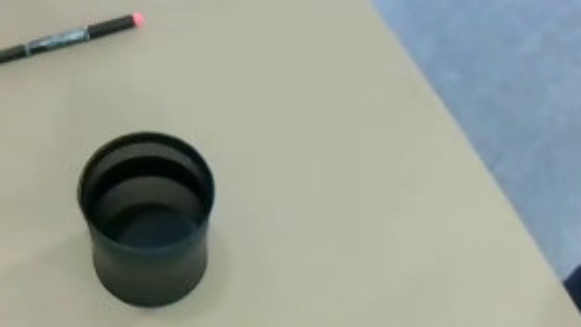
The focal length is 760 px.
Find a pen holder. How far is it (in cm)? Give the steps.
Location: (146, 184)
Edges: (145, 134), (145, 305)
Span in the image = 305 - 134 = 171 px
Actual span ≈ 11.6 cm
Depth = focal length · actual span / span in the image = 760 · 11.6 / 171 = 51.6 cm
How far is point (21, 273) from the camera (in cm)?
52.4
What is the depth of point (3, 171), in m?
0.56
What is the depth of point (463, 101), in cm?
182.2
